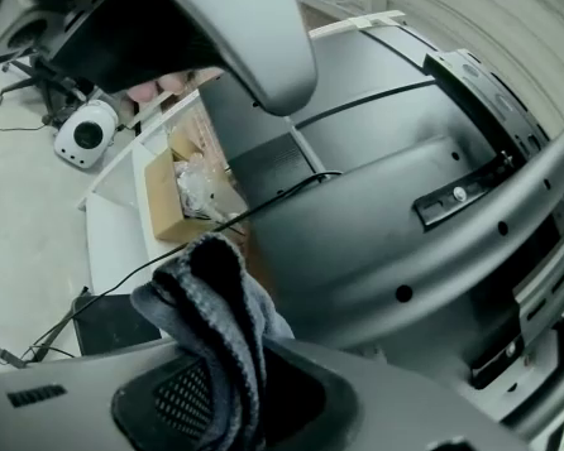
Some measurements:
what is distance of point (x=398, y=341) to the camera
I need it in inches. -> Looks like 6.5 in.
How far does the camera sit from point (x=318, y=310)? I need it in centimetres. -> It's roughly 18.4 cm from the lens.
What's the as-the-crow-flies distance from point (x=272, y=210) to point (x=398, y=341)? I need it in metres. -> Roughly 0.196 m in a straight line.
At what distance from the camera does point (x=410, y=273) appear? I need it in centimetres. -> I'd say 18.3 cm.
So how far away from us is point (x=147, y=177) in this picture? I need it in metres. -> That's 0.641 m.
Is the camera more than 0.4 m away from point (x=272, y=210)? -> no
